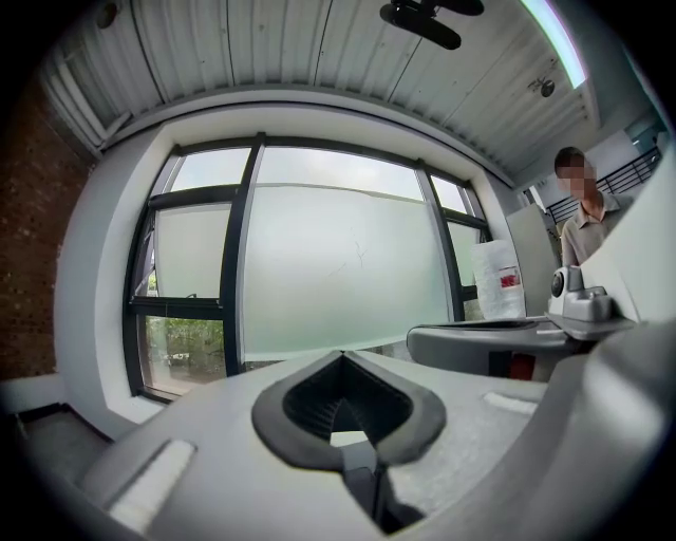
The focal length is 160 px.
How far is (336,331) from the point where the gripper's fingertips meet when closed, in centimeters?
89.1

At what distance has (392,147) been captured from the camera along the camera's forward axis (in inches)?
50.31

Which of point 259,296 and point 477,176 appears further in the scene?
point 477,176

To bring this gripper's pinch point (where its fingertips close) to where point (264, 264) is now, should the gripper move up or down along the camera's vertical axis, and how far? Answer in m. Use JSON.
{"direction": "up", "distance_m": 0.091}

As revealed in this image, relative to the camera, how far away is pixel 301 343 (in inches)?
34.80

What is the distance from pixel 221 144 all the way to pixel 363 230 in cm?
148.1

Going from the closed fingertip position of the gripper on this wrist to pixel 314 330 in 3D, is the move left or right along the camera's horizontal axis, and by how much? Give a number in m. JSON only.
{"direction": "left", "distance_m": 0.168}

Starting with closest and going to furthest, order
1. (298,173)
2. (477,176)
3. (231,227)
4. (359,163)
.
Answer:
(231,227), (298,173), (359,163), (477,176)

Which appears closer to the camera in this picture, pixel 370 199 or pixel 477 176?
pixel 370 199

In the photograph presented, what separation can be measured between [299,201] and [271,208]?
20.0 cm

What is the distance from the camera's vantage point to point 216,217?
0.905m

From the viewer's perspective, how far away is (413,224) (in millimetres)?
1243

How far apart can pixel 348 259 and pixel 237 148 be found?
1.362 meters

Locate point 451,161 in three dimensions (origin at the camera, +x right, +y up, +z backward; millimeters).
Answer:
(1215, 1207, -1344)

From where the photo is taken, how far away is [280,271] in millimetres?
947

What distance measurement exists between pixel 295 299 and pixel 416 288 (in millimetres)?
861

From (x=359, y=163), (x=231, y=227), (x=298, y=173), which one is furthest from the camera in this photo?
(x=359, y=163)

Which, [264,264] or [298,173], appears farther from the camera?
[298,173]

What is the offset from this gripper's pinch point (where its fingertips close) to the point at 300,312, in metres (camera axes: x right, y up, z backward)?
(-0.250, -0.196, -0.813)

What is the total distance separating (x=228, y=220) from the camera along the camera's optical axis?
85.3cm

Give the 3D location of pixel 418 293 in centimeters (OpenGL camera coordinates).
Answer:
(58.1, -16.9, -111.9)

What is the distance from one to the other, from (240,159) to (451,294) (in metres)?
2.048

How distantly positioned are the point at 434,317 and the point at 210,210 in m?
1.831

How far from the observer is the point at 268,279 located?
922mm

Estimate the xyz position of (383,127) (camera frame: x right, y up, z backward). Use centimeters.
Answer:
(36.8, 123.1, -107.2)

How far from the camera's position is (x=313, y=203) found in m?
1.086

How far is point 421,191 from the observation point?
137.0 centimetres
